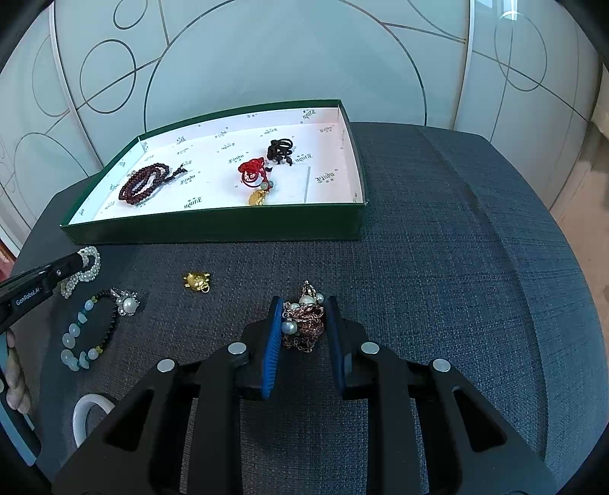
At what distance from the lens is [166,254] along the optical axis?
0.546 feet

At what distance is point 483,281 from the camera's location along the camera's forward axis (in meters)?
0.13

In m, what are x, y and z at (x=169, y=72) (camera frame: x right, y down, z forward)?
(-0.211, -0.270, 0.242)

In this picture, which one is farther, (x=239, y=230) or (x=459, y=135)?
(x=459, y=135)

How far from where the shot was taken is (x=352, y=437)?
0.279 feet

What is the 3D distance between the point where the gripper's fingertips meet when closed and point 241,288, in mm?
45

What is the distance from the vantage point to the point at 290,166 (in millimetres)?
223

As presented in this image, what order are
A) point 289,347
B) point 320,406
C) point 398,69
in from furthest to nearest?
1. point 398,69
2. point 289,347
3. point 320,406

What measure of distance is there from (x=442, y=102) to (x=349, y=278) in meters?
0.37

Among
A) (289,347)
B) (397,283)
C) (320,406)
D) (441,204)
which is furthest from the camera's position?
(441,204)

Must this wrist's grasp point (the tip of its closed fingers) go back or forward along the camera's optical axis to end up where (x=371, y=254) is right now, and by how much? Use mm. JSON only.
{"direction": "forward", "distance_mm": 24}

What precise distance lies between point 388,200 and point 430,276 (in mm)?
76

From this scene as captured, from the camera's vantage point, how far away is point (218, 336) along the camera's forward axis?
0.12 metres

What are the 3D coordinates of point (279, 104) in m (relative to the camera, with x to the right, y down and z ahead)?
(-0.033, -0.188, 0.268)

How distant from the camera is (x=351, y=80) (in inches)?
11.04

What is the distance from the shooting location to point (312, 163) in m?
0.22

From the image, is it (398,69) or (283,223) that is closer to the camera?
(283,223)

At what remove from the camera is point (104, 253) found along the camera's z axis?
17.4 centimetres

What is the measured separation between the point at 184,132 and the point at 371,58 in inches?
11.88

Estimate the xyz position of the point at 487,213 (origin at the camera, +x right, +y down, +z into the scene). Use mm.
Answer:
(174, -31, 171)

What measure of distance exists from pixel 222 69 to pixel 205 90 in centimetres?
4.4

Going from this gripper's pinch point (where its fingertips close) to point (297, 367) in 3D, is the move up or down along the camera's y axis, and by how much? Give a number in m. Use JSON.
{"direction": "down", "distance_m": 0.027}

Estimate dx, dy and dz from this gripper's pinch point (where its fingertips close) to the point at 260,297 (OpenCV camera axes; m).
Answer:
(-0.028, -0.005, 0.010)

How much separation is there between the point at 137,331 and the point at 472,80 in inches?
22.05

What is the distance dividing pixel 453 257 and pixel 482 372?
0.08 m

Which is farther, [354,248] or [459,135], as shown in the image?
[459,135]

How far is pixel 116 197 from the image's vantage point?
0.23 meters
